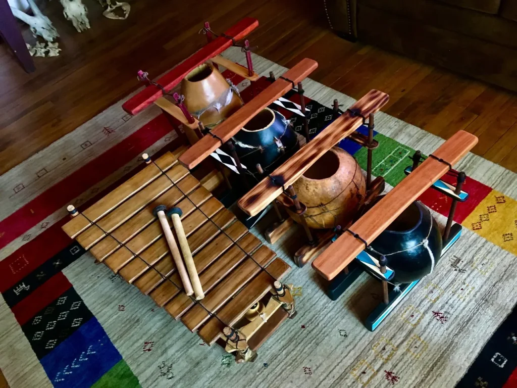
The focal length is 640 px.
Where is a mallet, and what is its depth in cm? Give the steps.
Pixel: (186, 251)
Endpoints: (173, 207), (200, 299)
Apparent size = sqrt((200 - 173)^2 + (299 - 207)^2) = 96 px
Actual size: about 26.0 cm
Distance = focal length * actual size / apparent size = 640 * 26.0 / 96 = 173.3 cm
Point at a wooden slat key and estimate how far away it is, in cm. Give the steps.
Pixel: (393, 205)
Endpoints: (318, 272), (470, 134)
Apparent size = sqrt((470 - 318)^2 + (272 - 134)^2) = 205 px
Actual size: about 49.8 cm
Distance = focal length * actual size / apparent size = 640 * 49.8 / 205 = 155.5 cm
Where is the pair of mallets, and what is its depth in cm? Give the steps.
Pixel: (184, 248)
Endpoints: (163, 205), (198, 300)
Apparent size = sqrt((198 - 163)^2 + (300 - 205)^2) = 101 px
Actual size: about 27.6 cm
Distance = focal length * actual size / apparent size = 640 * 27.6 / 101 = 174.9 cm
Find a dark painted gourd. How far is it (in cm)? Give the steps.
Pixel: (410, 244)
Endpoints: (401, 282), (421, 203)
Apparent size = sqrt((421 - 401)^2 + (282 - 203)^2) = 81 px
Actual size: about 21.0 cm
Distance = focal length * actual size / apparent size = 640 * 21.0 / 81 = 165.9 cm
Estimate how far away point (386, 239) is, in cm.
164.9
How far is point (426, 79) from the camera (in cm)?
239.8
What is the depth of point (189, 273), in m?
1.713
